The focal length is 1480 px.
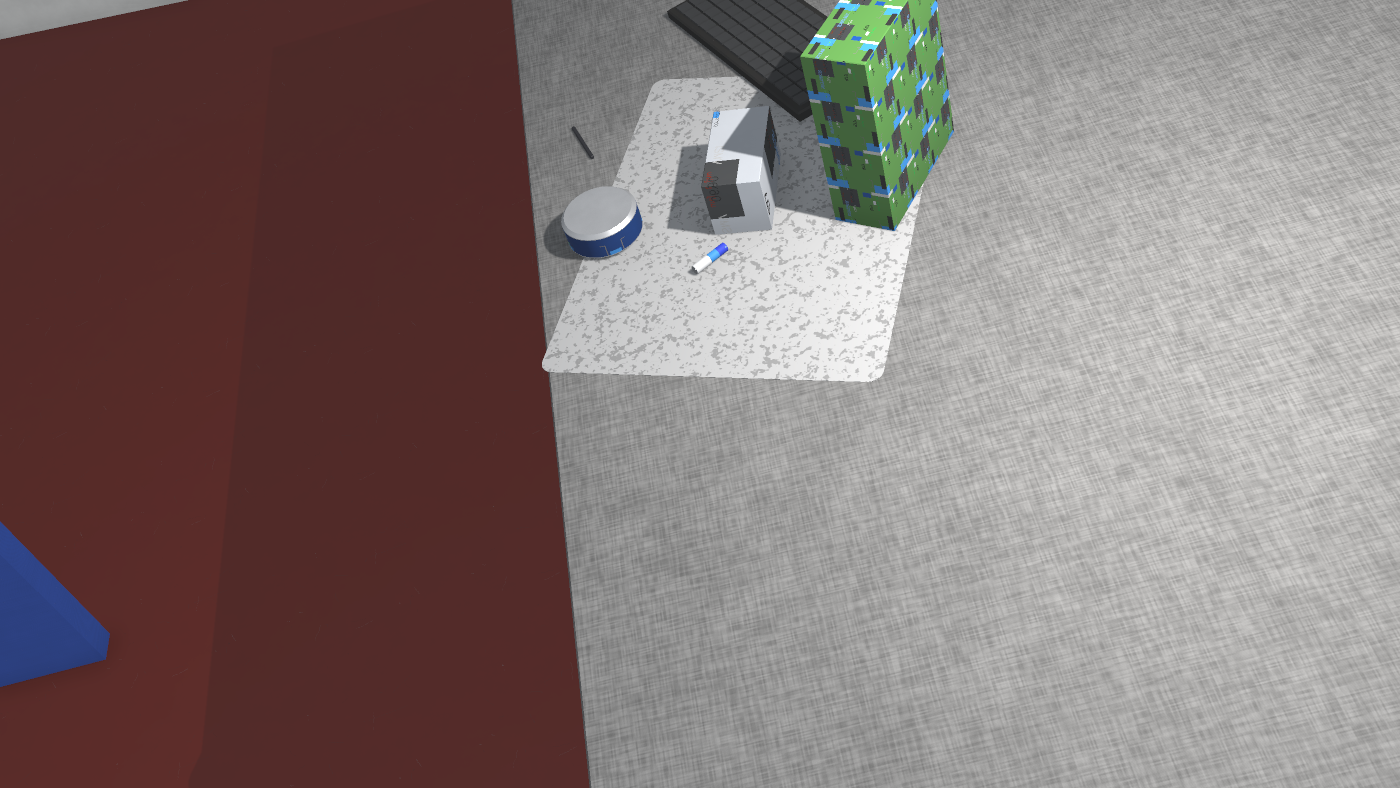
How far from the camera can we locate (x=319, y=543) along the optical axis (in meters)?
2.683

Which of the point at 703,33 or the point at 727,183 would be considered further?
the point at 703,33

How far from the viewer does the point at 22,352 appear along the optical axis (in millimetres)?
3255

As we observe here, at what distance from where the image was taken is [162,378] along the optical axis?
3.088m

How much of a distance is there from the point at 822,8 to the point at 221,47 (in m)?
2.579

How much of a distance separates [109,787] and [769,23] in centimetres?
165.4

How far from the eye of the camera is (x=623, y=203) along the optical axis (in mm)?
1603

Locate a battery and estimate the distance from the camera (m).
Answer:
(709, 258), 1.553 m

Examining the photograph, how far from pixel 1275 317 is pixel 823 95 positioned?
0.467m

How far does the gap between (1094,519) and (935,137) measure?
502mm

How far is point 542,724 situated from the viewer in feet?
7.624

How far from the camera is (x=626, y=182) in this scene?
1682mm

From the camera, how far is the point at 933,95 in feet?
5.035

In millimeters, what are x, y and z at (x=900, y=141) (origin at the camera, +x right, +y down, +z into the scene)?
(202, -254, 1487)

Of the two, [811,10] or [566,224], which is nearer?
[566,224]

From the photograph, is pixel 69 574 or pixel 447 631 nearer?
pixel 447 631

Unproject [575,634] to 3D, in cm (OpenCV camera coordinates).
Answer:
(-10.9, 21.0, 129.0)

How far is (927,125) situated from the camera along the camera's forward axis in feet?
5.049
